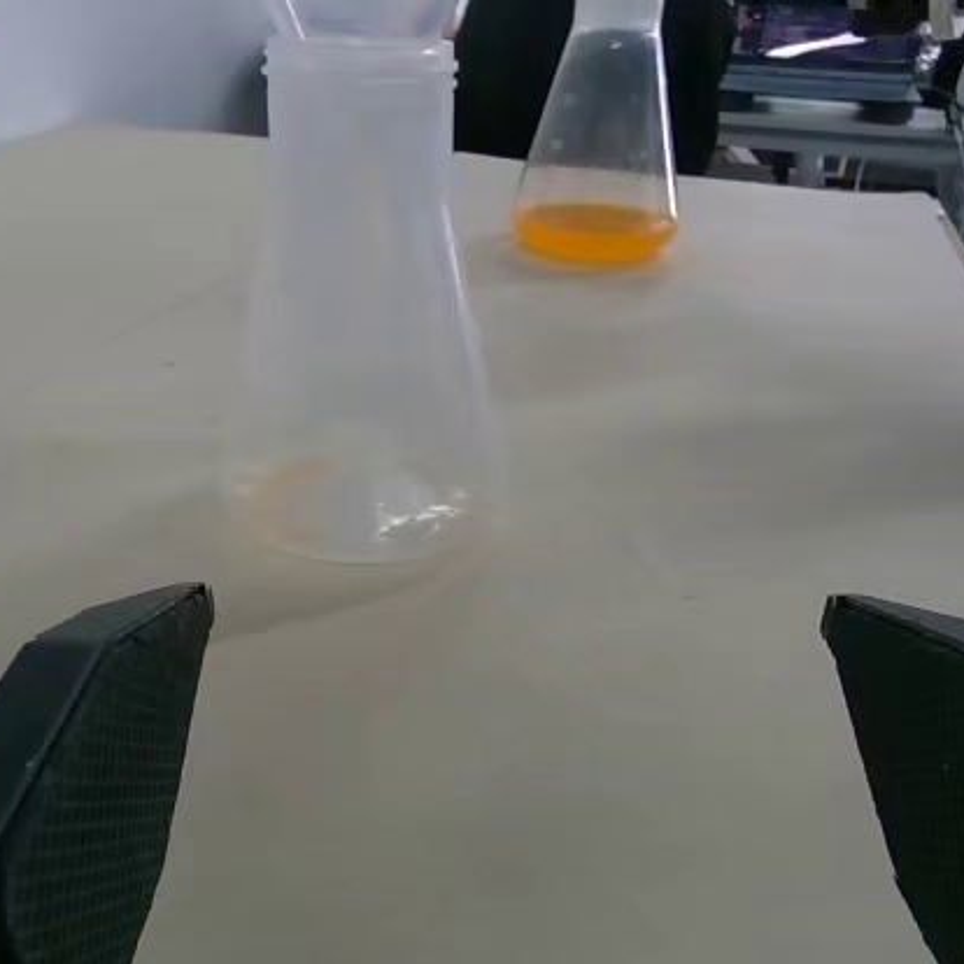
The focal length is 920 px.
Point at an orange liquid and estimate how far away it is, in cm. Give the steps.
Position in the image: (601, 234)
Edge pixels: (515, 234), (674, 234)
Apparent size = 674 - 515 = 159 px
Real size ≈ 8.6 cm
Distance = focal length * real size / apparent size = 920 * 8.6 / 159 = 49.8 cm
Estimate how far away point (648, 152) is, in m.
0.472
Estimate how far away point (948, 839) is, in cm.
7.8
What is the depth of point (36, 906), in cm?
6.1
